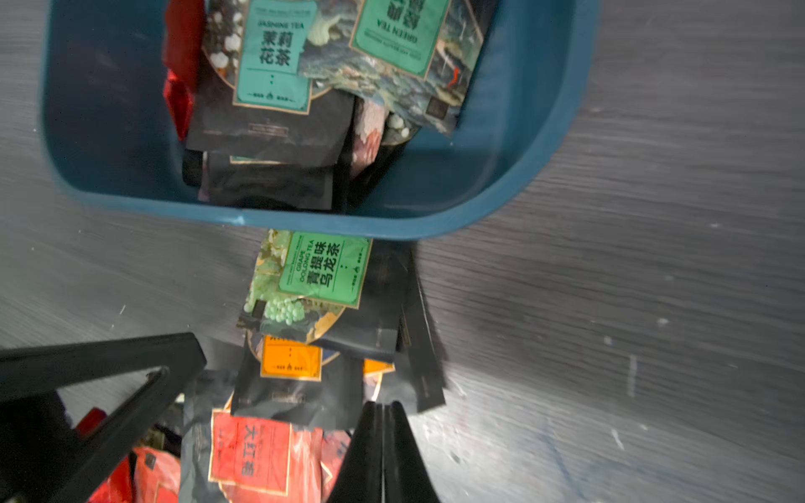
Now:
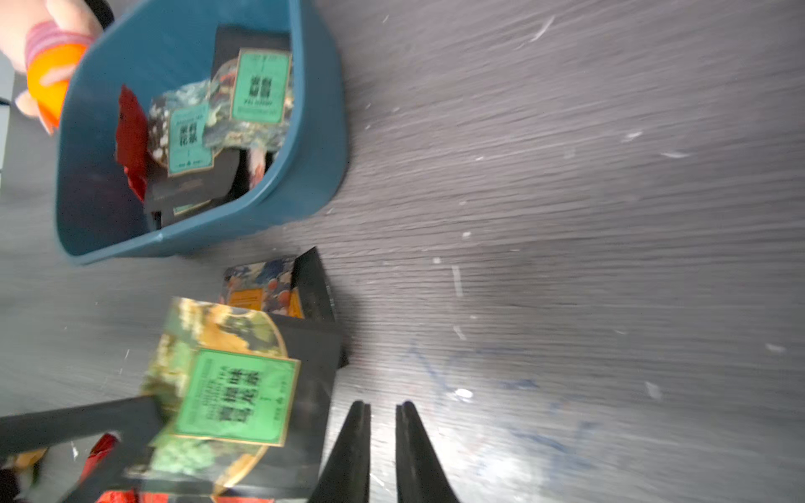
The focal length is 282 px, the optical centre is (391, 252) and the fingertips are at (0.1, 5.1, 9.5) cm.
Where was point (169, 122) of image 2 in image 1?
[245, 14]
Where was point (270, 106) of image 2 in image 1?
[413, 44]
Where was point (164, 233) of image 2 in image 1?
[246, 218]
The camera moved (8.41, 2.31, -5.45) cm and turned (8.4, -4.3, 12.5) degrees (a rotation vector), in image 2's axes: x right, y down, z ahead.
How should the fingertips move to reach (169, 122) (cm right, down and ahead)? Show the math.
Match in image 1: (245, 14)
Lens distortion: small
With the camera's turn undone = (245, 14) rotated by (-8.4, 4.3, -12.5) degrees = (245, 113)
Parallax in x = 245 - 169 = 76 px
Pixels from centre = 245 - 391 = -146 px
Depth = (focal length * move right - pixels from centre * move ahead) / parallax = (282 * 8.41 - (-146) * (-5.45)) / 76 = (2371.62 - 795.7) / 76 = 1575.92 / 76 = 20.7 cm
Right of the camera ≈ -16.4 cm
Down from the camera ≈ -9.0 cm
Offset = (right, down, depth) - fingertips = (-16.4, -9.0, 20.7) - (0.1, 5.1, 9.5) = (-16.5, -14.1, 11.2) cm
Is that point where the fingertips would close? no
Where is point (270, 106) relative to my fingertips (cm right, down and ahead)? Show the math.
Match in image 1: (413, 44)
Lens distortion: small
With the camera's turn undone = (413, 44) rotated by (-8.4, 4.3, -12.5) degrees = (394, 99)
Parallax in x = 394 - 270 = 124 px
Pixels from centre = 394 - 391 = 3 px
Depth = (focal length * move right - pixels from centre * move ahead) / parallax = (282 * 8.41 - 3 * (-5.45)) / 124 = (2371.62 - (-16.35)) / 124 = 2387.97 / 124 = 19.3 cm
Right of the camera ≈ -8.3 cm
Down from the camera ≈ -9.3 cm
Offset = (right, down, depth) - fingertips = (-8.3, -9.3, 19.3) - (0.1, 5.1, 9.5) = (-8.4, -14.4, 9.8) cm
Is that point where the fingertips would close? no
